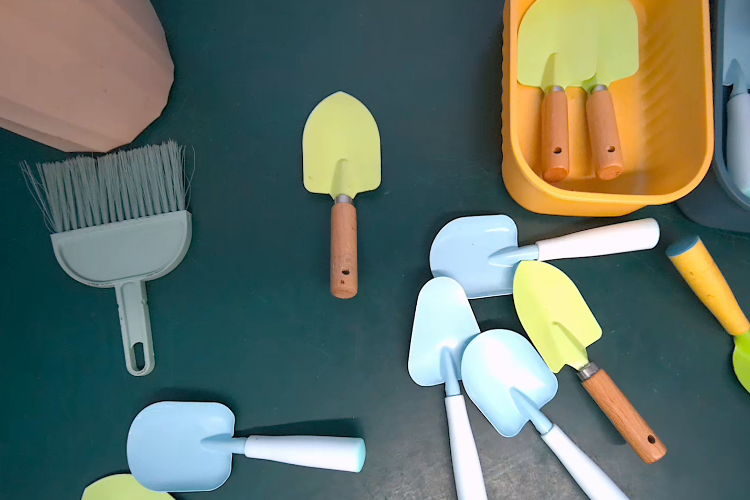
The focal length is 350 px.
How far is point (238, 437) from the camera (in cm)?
31.3
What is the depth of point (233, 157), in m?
0.330
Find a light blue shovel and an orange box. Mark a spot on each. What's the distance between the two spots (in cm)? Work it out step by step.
Light blue shovel: at (509, 381), depth ≈ 31.3 cm
Orange box: at (663, 98), depth ≈ 32.1 cm
Offset in the image plane ≈ 27.9 cm
Depth offset = 32.1 − 31.3 = 0.8 cm
Total distance = √(offset in the image plane² + depth offset²) = √(27.9² + 0.8²) = 27.9 cm
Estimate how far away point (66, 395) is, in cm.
31.3
